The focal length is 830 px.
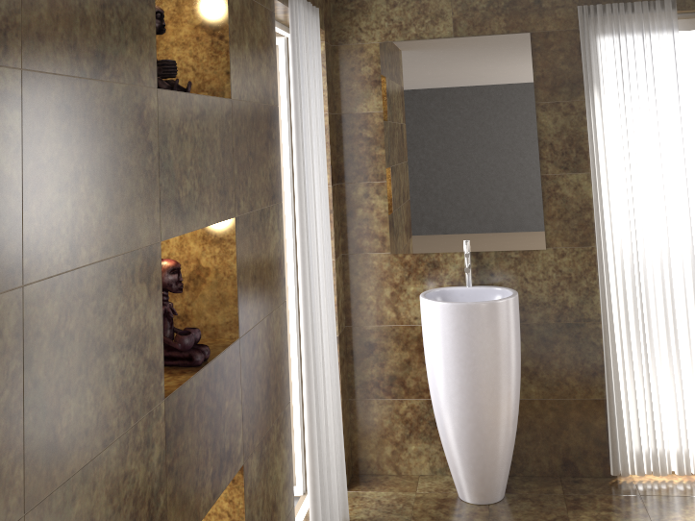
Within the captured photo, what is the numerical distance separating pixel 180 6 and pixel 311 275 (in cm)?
129

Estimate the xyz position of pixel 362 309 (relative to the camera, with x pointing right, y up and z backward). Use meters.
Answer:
(0.08, -0.23, -4.39)

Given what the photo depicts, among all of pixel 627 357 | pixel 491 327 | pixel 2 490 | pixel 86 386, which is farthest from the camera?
pixel 627 357

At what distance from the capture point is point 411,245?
429 cm

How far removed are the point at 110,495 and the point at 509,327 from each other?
2.45m

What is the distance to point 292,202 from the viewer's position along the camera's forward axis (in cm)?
414

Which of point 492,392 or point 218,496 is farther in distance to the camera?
point 492,392

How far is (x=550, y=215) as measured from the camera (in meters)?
4.17

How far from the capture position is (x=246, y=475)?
2.69 m

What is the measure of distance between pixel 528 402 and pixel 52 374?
3144 millimetres

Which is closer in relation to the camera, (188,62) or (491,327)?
(188,62)

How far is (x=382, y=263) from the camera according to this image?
4.34 meters

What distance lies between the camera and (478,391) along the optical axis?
12.8 feet

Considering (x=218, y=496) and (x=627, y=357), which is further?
(x=627, y=357)

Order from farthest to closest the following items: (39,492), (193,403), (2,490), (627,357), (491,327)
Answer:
(627,357), (491,327), (193,403), (39,492), (2,490)

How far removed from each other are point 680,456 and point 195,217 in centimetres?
292

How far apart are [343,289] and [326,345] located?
0.74 m

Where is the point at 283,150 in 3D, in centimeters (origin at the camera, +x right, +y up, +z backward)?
(-32, 53, -408)

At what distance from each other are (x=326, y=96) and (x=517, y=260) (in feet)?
4.07

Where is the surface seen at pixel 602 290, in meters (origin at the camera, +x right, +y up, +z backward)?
(1.22, -0.14, -4.13)

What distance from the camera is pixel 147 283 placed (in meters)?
1.93

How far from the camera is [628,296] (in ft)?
13.6

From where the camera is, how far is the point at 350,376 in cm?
445
